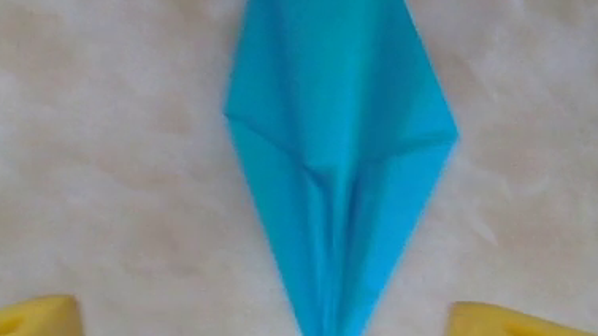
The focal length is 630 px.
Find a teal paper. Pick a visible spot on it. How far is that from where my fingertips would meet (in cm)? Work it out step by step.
Where the fingertips would meet: at (264, 331), depth ≈ 9.4 cm
Teal paper: at (341, 126), depth ≈ 27.9 cm
Ahead = object depth - fingertip depth = 27.9 - 9.4 = 18.5 cm
Right of the fingertips ≈ 3.6 cm
Down from the fingertips ≈ -2.4 cm
Total distance = sqrt(ahead^2 + right^2 + down^2) = sqrt(18.5^2 + 3.6^2 + (-2.4)^2) = 19.0 cm
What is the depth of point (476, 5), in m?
0.341
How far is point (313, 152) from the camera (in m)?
0.289
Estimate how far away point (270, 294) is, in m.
0.295
